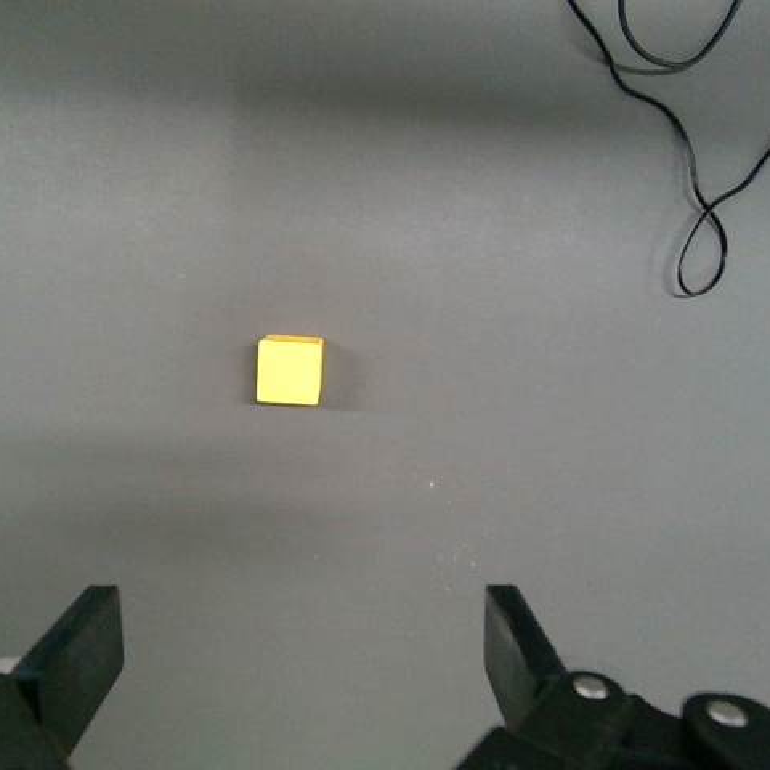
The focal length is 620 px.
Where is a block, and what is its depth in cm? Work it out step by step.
Pixel: (289, 361)
Opposite edges: (287, 403), (291, 335)
Span in pixels = √((291 - 287)² + (403 - 335)²) = 68 px
Actual span ≈ 5.4 cm
Distance from the camera = focal length · actual span / span in pixels = 620 · 5.4 / 68 = 49.2 cm
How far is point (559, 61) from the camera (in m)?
0.502
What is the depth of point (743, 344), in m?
0.536
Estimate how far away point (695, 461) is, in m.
0.553
